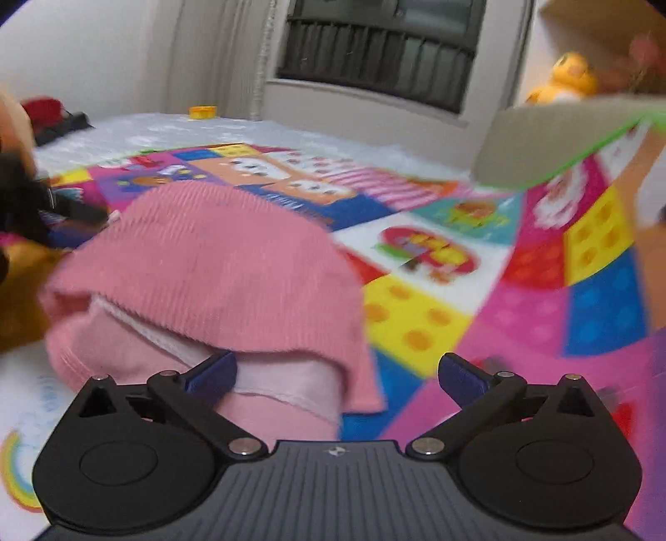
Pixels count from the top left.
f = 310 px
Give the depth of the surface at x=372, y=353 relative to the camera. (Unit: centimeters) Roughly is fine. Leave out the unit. 22
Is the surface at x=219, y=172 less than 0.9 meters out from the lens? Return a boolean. true
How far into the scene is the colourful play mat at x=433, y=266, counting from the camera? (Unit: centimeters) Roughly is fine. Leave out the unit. 35
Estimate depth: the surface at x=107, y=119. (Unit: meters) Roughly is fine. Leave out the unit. 1.16
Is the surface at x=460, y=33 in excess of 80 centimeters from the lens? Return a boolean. true
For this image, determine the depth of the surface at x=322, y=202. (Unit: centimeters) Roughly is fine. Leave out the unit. 45
